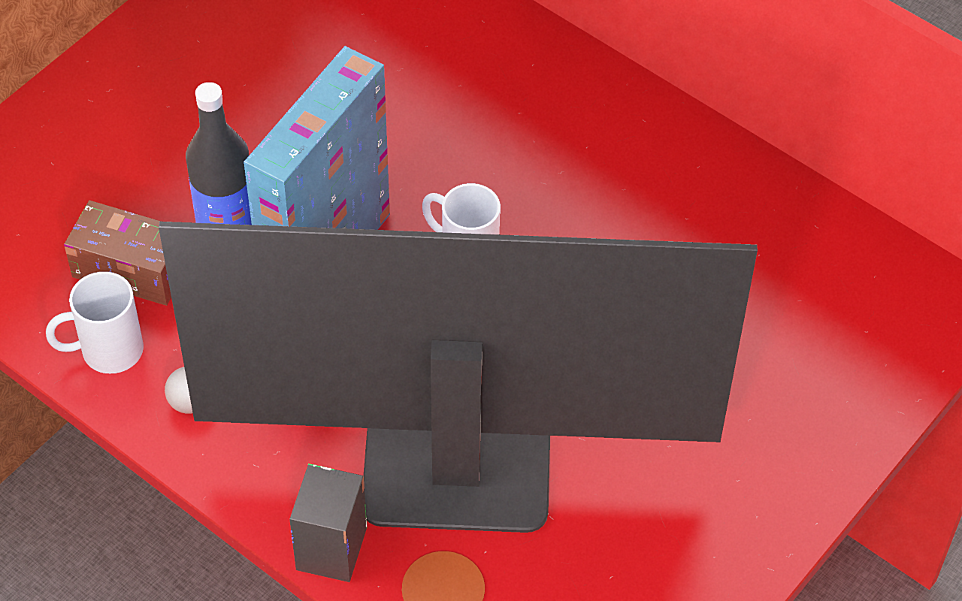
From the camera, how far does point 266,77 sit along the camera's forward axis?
2962mm

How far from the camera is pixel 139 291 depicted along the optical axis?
2.742 m

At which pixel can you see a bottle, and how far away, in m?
(217, 164), 2.617 m

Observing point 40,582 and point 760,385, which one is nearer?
point 760,385

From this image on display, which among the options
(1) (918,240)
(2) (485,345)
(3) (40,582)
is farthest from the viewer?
(3) (40,582)

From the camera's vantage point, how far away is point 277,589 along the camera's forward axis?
11.100ft

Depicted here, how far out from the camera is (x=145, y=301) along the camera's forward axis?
2.750m

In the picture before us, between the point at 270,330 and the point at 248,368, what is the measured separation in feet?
0.277

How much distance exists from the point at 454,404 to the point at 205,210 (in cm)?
45.1

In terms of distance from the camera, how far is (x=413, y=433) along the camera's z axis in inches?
103.67

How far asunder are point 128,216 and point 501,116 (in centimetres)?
52.3

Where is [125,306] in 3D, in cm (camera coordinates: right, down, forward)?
(-43.4, 0.8, 268.7)

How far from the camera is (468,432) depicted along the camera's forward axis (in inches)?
98.10

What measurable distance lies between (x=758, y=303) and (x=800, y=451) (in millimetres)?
218

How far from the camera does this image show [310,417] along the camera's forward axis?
8.299 ft

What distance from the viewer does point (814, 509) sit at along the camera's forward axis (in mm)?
2590

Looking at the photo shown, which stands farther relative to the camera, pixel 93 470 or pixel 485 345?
pixel 93 470

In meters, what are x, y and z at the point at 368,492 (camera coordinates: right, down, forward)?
(-0.132, 0.226, 2.586)
